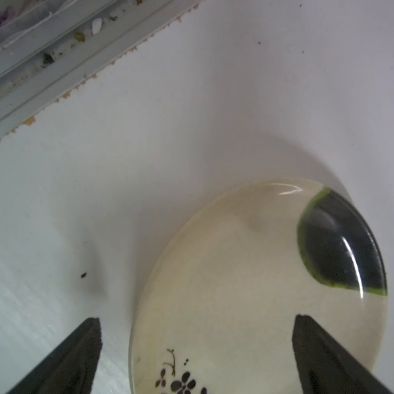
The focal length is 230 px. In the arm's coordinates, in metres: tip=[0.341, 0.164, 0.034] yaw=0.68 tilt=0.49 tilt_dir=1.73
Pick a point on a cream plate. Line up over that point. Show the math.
Cream plate: at (229, 274)
Going straight down, the gripper lands at: (184, 301)
Gap right in the picture ≈ 0.026 m
Gap up in the picture ≈ 0.011 m
Picture right, in the arm's axes = (cos(yaw), sin(yaw)) = (cos(0.68), sin(0.68)) = (0.778, 0.629)
Picture up, in the arm's axes = (-sin(yaw), cos(yaw)) = (-0.629, 0.778)
Move = gap right × picture right + gap up × picture up = 0.026 × (0.778, 0.629) + 0.011 × (-0.629, 0.778) = (0.013, 0.025) m
Goal = tip + move = (0.341, 0.164) + (0.013, 0.025) = (0.354, 0.189) m
Distance to move = √(0.013² + 0.025²) = 0.028 m
Lined up already (within 0.02 m)? 0.028 ≥ 0.02, so no
